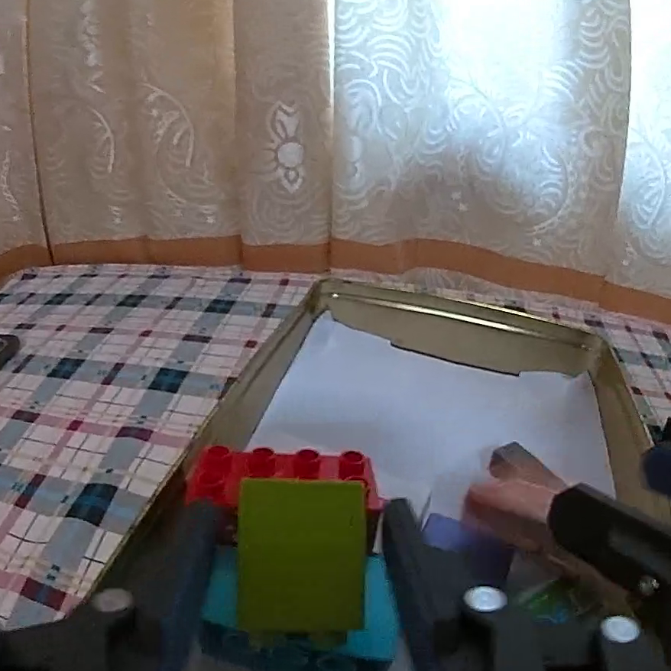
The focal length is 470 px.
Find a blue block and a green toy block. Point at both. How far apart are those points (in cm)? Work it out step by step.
Blue block: at (355, 666), depth ≈ 12.3 cm
Green toy block: at (300, 531), depth ≈ 10.4 cm
Offset in the image plane ≈ 5.3 cm
Depth offset = 12.3 - 10.4 = 1.9 cm
Total distance = sqrt(offset in the image plane^2 + depth offset^2) = sqrt(5.3^2 + 1.9^2) = 5.6 cm
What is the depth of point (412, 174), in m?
0.37
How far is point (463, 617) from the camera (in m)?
0.07
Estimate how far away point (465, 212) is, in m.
0.39
